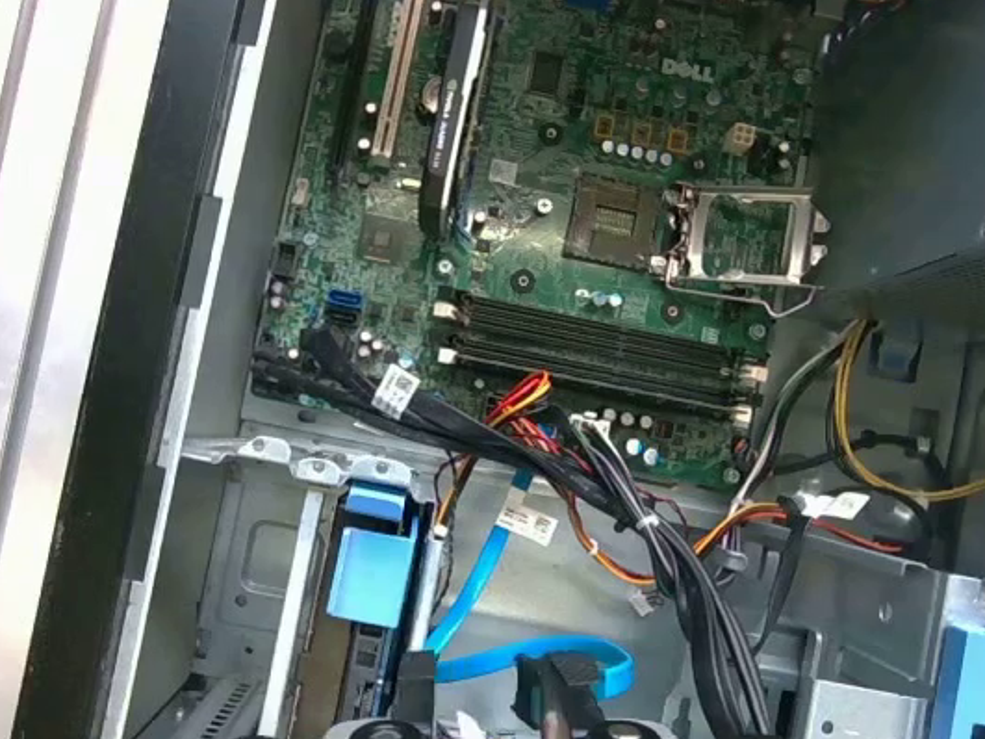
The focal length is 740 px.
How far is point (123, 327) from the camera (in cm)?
19.7
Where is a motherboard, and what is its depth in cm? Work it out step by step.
Location: (553, 151)
Endpoints: (305, 120), (805, 269)
Size in the image = √((805 - 305)² + (269 - 120)²) = 522 px
Physical size ≈ 24.9 cm
Depth = focal length × physical size / size in the image = 740 × 24.9 / 522 = 35.3 cm
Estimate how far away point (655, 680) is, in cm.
37.3
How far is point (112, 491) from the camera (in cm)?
19.6
